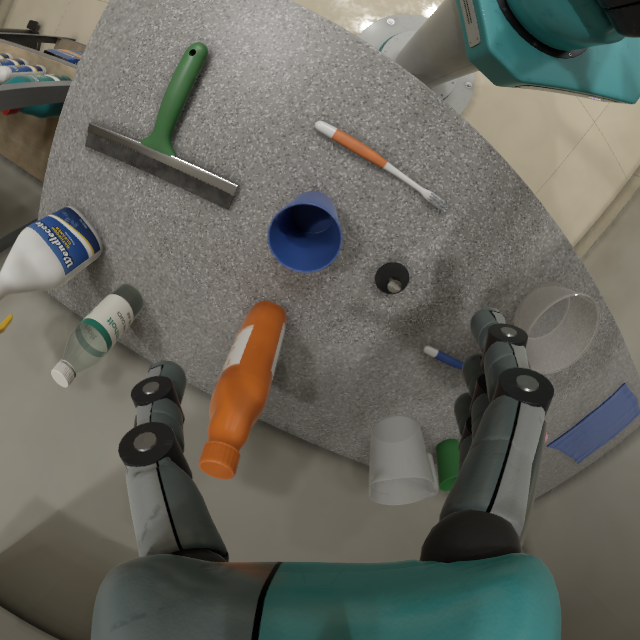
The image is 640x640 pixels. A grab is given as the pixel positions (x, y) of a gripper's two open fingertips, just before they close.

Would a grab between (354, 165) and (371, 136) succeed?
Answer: Yes

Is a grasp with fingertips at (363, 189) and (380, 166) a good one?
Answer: No

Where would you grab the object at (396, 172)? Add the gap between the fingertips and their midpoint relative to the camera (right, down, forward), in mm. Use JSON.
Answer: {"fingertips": [[363, 174], [385, 141]], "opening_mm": 50, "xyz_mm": [64, -190, 343]}

